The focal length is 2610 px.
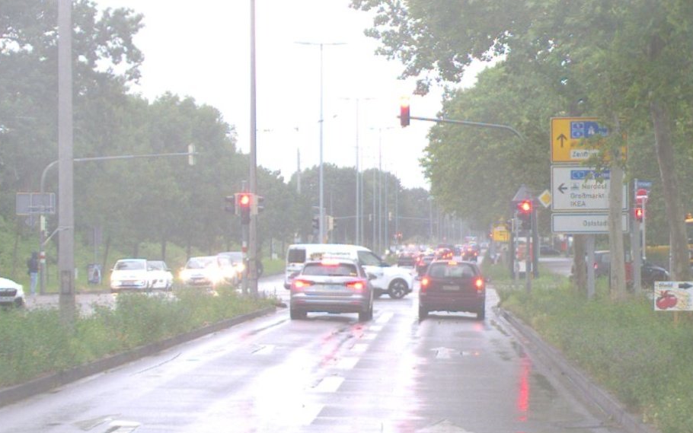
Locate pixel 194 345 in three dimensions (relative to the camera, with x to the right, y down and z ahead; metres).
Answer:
(-2.36, 2.00, 40.73)

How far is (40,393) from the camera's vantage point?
2697 cm

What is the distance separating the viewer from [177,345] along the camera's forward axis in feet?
130

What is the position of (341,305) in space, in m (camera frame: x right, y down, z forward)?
(-0.12, 2.07, 61.04)

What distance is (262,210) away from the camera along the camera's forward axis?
71.5m

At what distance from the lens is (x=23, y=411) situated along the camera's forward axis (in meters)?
24.9

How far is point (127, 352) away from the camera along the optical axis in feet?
112

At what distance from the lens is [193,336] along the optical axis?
42.4 m

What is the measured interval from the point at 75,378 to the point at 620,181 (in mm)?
37796

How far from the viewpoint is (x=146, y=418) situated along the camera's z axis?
23888 mm

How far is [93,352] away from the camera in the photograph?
31247 millimetres

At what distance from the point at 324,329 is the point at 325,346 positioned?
39cm

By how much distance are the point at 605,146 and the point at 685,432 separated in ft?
151

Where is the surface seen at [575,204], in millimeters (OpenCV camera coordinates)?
(5794, -318, 65869)

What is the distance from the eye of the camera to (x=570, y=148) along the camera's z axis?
215 feet
